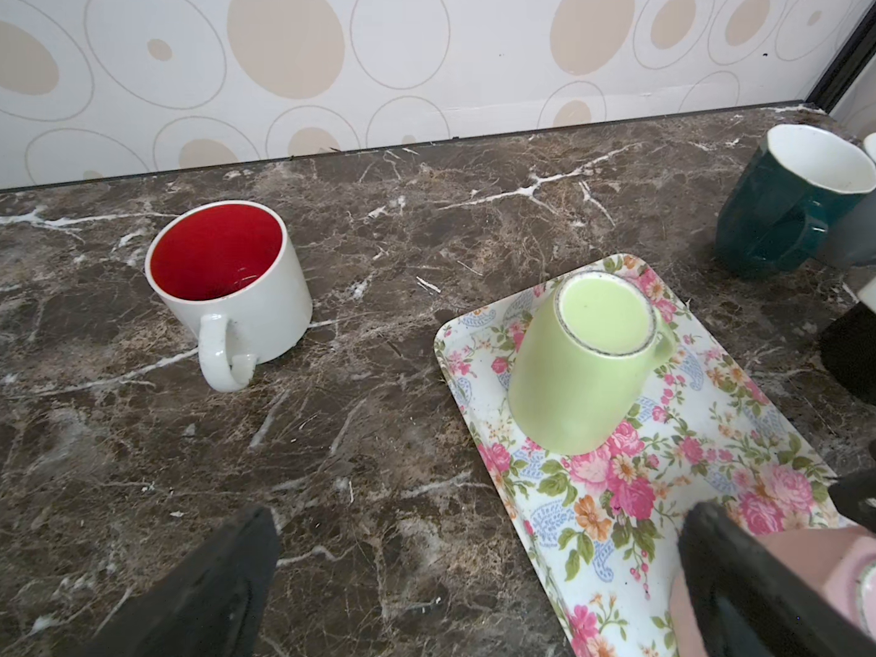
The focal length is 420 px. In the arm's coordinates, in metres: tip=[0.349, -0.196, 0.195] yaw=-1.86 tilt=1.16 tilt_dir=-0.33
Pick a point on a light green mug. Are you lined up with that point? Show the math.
Light green mug: at (599, 338)
Going straight down, the gripper lands at: (446, 605)
Offset right in the picture ≈ 0.073 m
Offset up in the picture ≈ 0.101 m
Picture right, in the arm's axes = (cos(yaw), sin(yaw)) = (cos(-1.86), sin(-1.86)) = (-0.285, -0.958)
Picture up, in the arm's axes = (-sin(yaw), cos(yaw)) = (0.958, -0.285)
Move = offset right × picture right + offset up × picture up = 0.073 × (-0.285, -0.958) + 0.101 × (0.958, -0.285) = (0.076, -0.099) m
Target = tip + move = (0.349, -0.196) + (0.076, -0.099) = (0.425, -0.295) m
Length of the move = √(0.076² + (-0.099)²) = 0.125 m
Lined up (within 0.02 m)? 0.125 ≥ 0.02, so no
